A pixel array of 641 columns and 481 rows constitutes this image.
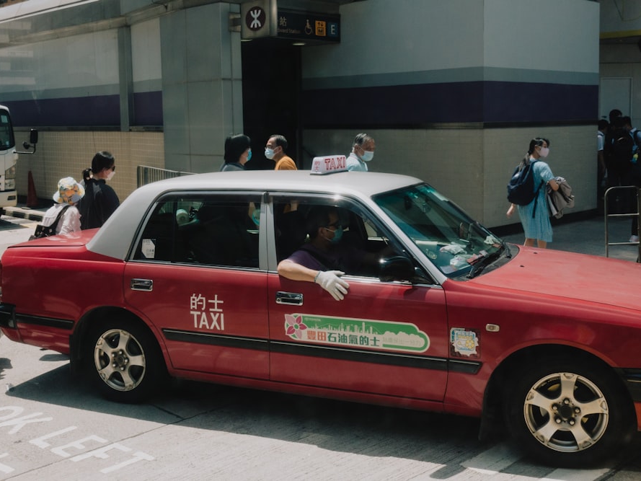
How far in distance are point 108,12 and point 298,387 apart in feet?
44.4

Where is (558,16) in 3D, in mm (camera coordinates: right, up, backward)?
(4088, 3840, -13767)

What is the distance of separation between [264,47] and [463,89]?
4.33 metres

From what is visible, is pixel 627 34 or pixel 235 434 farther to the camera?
pixel 627 34

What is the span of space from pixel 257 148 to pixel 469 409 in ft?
37.1

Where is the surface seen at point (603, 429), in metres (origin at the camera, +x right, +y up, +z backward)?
(1.54, -1.02, -4.34)

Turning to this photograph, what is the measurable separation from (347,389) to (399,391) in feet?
1.11

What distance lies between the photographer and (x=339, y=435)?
16.6 feet

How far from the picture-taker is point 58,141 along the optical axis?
18939 mm

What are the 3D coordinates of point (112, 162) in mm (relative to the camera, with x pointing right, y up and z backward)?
(-1975, 741, -7613)

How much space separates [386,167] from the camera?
1386 cm

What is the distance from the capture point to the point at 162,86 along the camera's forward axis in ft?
48.9

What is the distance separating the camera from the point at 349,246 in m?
5.37

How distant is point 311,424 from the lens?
5.27 metres

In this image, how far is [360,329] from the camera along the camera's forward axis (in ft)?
15.8

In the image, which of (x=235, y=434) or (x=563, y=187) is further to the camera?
(x=563, y=187)

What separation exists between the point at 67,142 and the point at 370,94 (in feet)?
27.0

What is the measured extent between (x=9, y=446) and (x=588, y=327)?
356 centimetres

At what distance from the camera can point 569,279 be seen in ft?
15.8

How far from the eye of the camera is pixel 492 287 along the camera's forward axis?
4.60 meters

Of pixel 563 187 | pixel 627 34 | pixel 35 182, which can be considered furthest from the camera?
pixel 35 182

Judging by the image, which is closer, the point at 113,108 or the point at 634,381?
the point at 634,381

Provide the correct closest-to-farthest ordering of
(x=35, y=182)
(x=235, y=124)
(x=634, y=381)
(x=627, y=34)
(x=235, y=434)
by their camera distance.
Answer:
(x=634, y=381), (x=235, y=434), (x=235, y=124), (x=627, y=34), (x=35, y=182)
